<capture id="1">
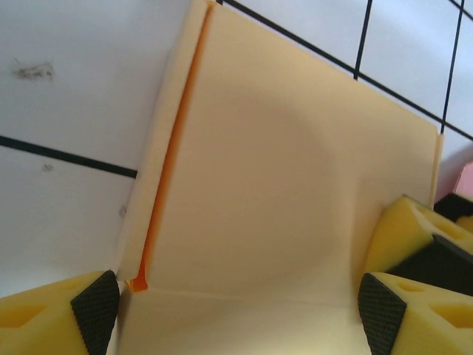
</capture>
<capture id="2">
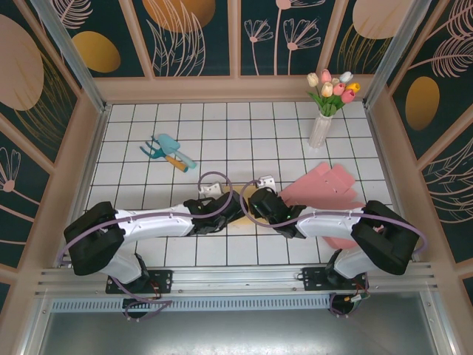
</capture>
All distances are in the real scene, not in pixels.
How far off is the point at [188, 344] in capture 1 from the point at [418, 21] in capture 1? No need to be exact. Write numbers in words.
Two hundred sixty-four millimetres.
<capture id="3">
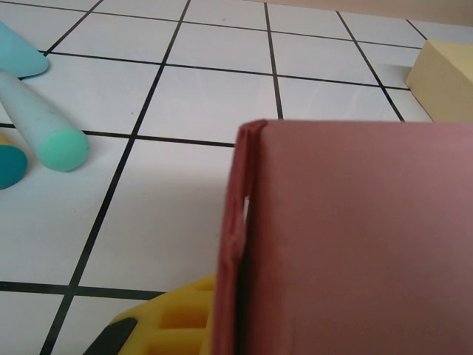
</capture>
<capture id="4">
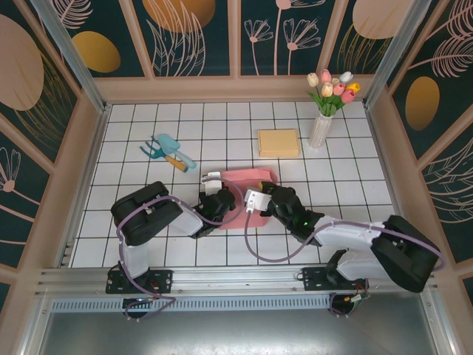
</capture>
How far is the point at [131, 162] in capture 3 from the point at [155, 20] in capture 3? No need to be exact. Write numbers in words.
Two hundred twenty-two millimetres.
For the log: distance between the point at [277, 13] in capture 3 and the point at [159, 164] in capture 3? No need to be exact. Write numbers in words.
Two hundred ninety-eight millimetres.
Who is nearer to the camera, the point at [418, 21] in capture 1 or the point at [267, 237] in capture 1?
The point at [267, 237] in capture 1.
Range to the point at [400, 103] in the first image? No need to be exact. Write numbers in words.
Two hundred eleven millimetres.
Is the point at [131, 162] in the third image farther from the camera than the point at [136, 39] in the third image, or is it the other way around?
The point at [136, 39] in the third image.
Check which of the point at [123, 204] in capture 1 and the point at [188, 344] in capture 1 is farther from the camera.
The point at [123, 204] in capture 1.
